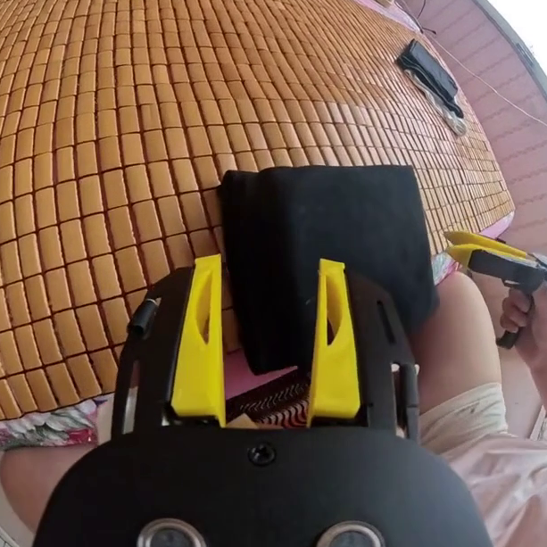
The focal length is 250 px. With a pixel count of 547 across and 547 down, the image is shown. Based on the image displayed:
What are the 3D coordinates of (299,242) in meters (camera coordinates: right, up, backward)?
(0.023, 0.027, -0.216)

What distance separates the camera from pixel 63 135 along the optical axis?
0.178 meters

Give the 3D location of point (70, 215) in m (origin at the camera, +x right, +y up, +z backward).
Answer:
(-0.189, 0.051, -0.184)

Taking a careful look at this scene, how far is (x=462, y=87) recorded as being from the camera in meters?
0.897

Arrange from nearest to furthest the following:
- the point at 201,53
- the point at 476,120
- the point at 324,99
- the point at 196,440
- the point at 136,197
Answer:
the point at 196,440, the point at 136,197, the point at 201,53, the point at 324,99, the point at 476,120

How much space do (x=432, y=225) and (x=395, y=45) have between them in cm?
62.3

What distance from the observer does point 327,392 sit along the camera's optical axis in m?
0.067

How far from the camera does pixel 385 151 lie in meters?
0.367

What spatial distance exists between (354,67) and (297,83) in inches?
7.84

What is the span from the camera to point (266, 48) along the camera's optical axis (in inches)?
12.02

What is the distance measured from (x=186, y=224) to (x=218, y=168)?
7.2 cm

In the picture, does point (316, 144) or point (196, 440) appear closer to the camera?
point (196, 440)

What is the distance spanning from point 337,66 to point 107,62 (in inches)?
15.36

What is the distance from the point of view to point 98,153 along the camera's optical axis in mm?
197

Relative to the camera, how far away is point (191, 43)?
0.836 ft

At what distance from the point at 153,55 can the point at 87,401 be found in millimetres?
410

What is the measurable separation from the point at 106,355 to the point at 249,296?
14.1 cm

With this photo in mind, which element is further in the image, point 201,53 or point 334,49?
point 334,49

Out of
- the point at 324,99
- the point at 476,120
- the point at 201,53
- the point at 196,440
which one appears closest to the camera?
the point at 196,440

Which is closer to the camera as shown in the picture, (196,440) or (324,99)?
(196,440)

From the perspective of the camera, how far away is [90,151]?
19.2cm

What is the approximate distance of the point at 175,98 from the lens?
238mm

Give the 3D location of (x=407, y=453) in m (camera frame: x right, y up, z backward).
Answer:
(0.032, -0.044, -0.047)
